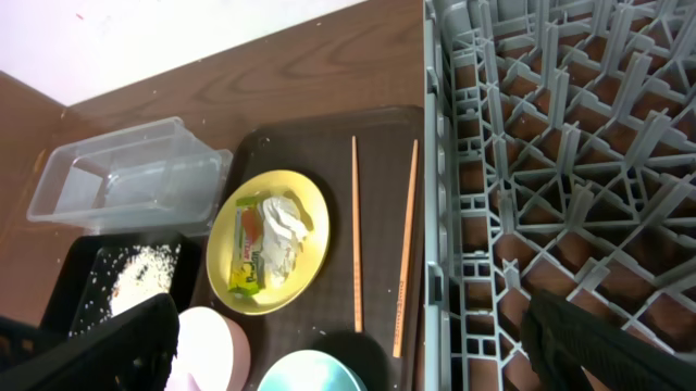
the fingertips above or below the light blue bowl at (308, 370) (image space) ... above
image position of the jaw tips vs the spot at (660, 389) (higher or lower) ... higher
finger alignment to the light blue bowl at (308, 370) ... 3.7 centimeters to the left, 23.4 centimeters down
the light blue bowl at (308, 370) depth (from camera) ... 34.9 centimeters
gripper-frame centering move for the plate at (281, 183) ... 8.9 centimeters to the left, 11.4 centimeters down
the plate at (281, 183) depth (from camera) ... 47.8 centimeters
